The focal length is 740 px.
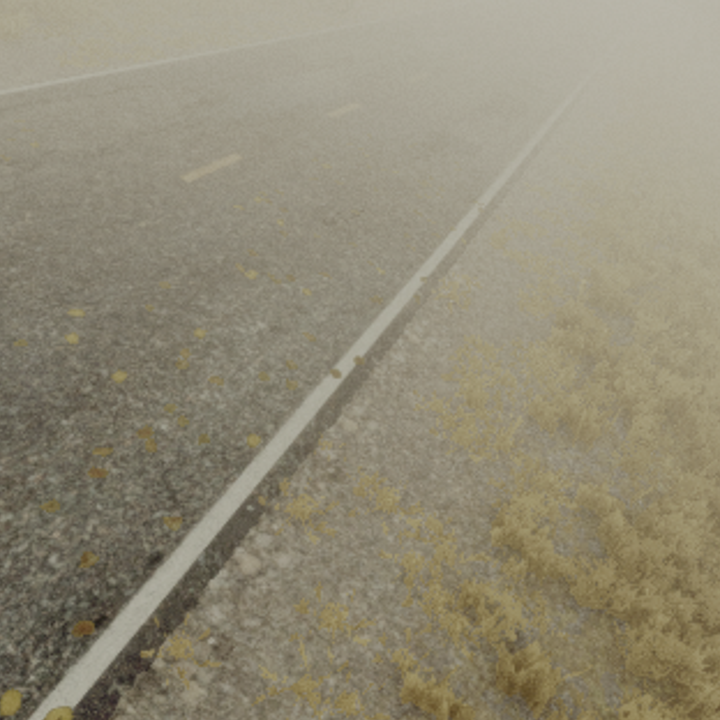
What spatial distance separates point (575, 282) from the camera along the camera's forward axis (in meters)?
12.1

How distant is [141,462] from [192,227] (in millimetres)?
4122

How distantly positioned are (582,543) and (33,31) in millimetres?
14300

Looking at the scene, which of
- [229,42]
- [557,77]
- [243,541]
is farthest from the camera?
[557,77]

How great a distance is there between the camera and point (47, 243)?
8387 millimetres

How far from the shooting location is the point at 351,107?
15.5 meters

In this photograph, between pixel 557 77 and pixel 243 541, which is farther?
pixel 557 77

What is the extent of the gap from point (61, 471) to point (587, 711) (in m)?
4.44

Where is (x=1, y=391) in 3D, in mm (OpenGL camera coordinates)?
(-3030, -227, -6508)

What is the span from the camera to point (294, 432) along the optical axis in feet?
23.7

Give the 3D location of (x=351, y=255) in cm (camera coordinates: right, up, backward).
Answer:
(-9, 151, -1028)

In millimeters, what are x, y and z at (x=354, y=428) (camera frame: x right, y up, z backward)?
(-39, -661, -7693)

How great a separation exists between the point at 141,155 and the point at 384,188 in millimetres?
3995

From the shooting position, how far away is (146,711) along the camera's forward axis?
5.02 m

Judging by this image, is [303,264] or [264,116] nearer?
[303,264]

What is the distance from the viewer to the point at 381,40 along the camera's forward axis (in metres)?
22.0

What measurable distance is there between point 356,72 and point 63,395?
45.3ft

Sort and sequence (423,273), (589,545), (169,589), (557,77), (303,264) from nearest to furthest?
1. (169,589)
2. (589,545)
3. (303,264)
4. (423,273)
5. (557,77)

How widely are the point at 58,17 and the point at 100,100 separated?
4676 millimetres

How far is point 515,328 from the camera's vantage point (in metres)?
10.3

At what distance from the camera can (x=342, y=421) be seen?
25.3 ft
